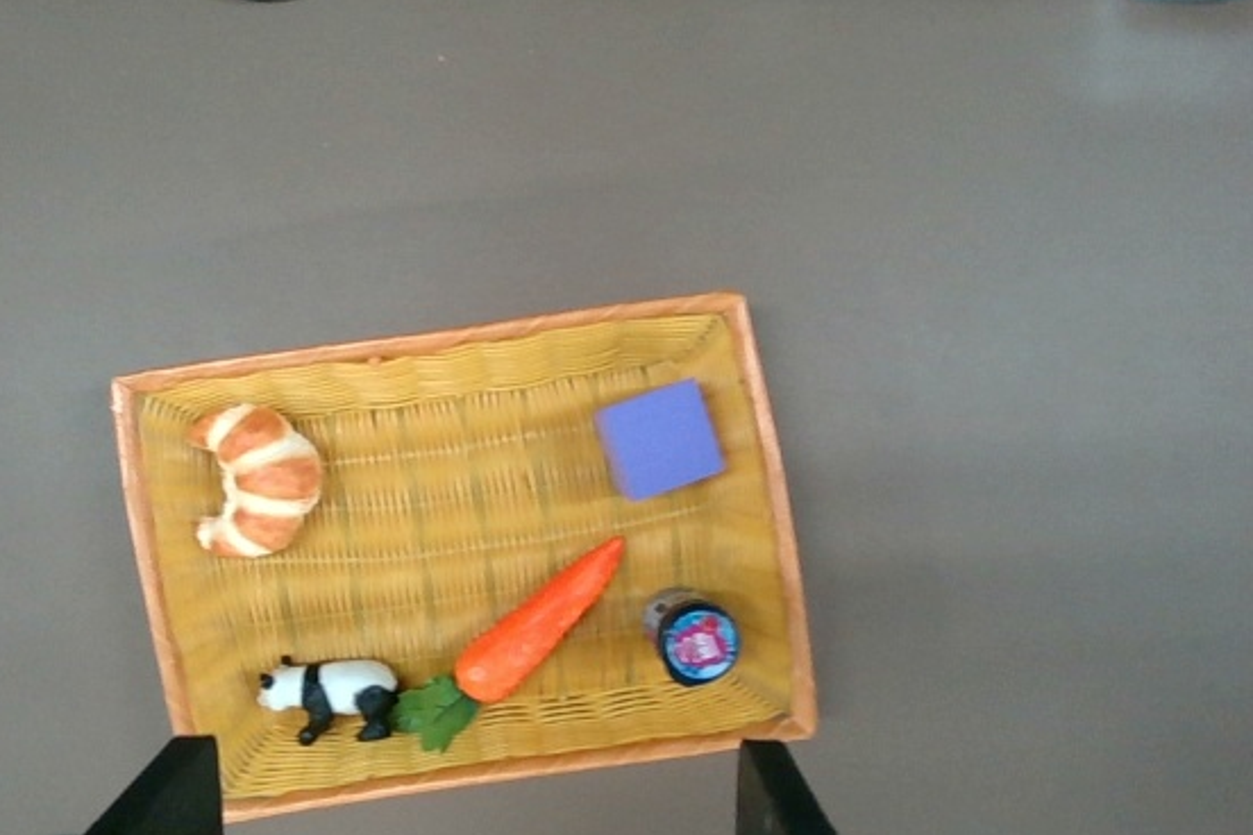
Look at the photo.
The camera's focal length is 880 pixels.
**Question:** If the basket at x=468, y=482 were used as a stand-in for the size of the blue-purple block at x=659, y=439, would that overestimate or underestimate the size of the blue-purple block at x=659, y=439?
A. underestimate
B. overestimate
**Answer:** B

**Question:** Suppose the right arm holds the blue-purple block at x=659, y=439 and the left arm holds the basket at x=468, y=482, each across its width. Which arm has its fingers closer together, left arm or right arm?
A. left arm
B. right arm
**Answer:** B

